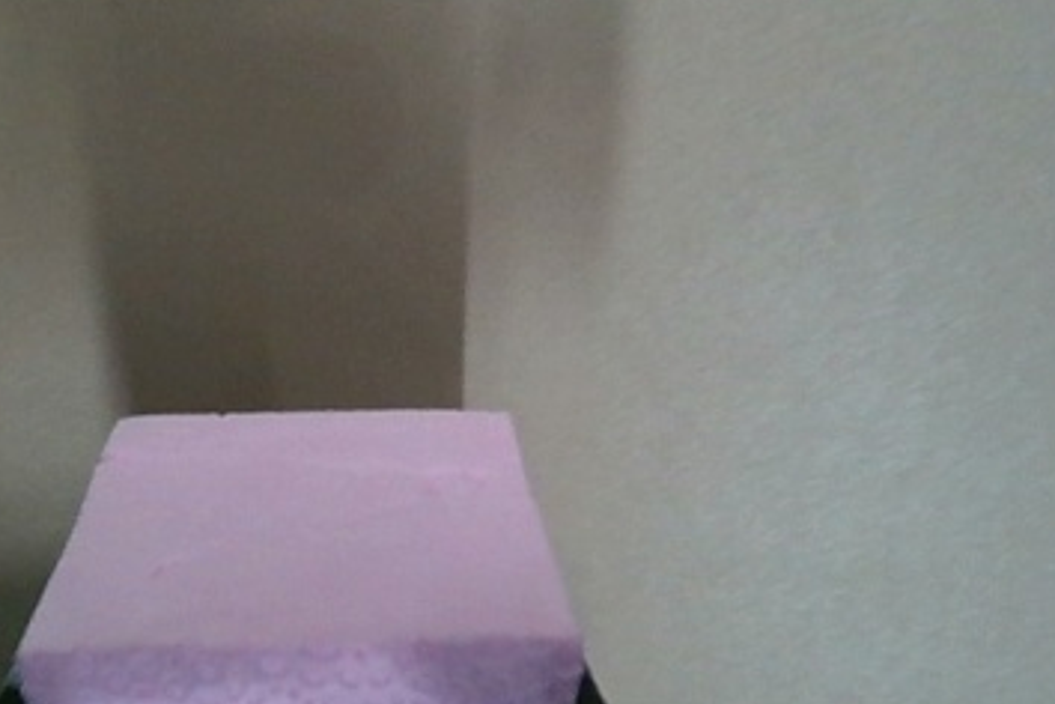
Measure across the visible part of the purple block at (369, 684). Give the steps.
Physical span ~ 5.8 cm
Endpoints: (22, 684), (573, 684)
Span in pixels = 573 - 22 = 551 px
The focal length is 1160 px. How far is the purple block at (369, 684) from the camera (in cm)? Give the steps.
Depth = focal length * physical span / span in pixels = 1160 * 5.8 / 551 = 12.2 cm
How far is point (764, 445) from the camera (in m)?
0.208
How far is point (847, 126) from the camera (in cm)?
19.2
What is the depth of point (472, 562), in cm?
13.4
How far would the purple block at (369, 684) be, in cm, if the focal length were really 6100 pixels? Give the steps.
Depth = focal length * physical span / span in pixels = 6100 * 5.8 / 551 = 64.2 cm
